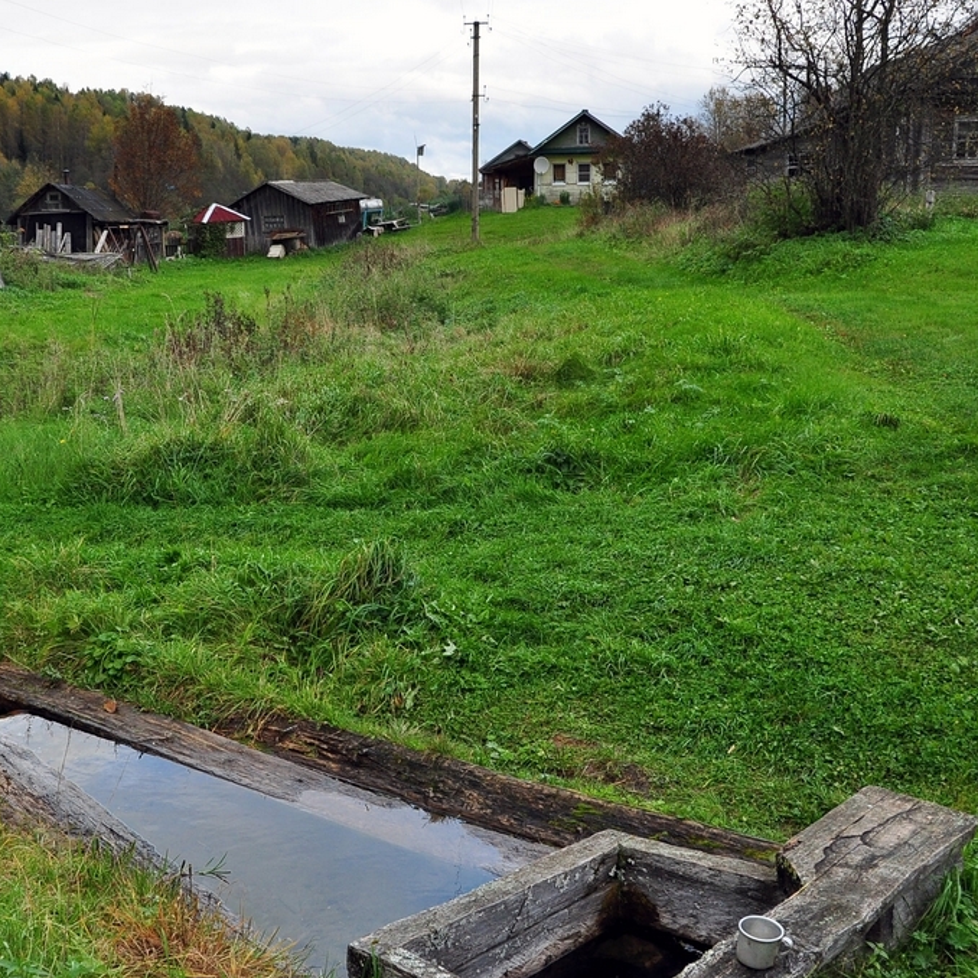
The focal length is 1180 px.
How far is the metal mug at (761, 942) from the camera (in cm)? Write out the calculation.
Edges: (735, 943), (793, 943)
True size ≈ 16.3 cm
Size in pixels = 793 − 735 = 58 px
Distance = focal length × true size / size in pixels = 1180 × 16.3 / 58 = 331.6 cm
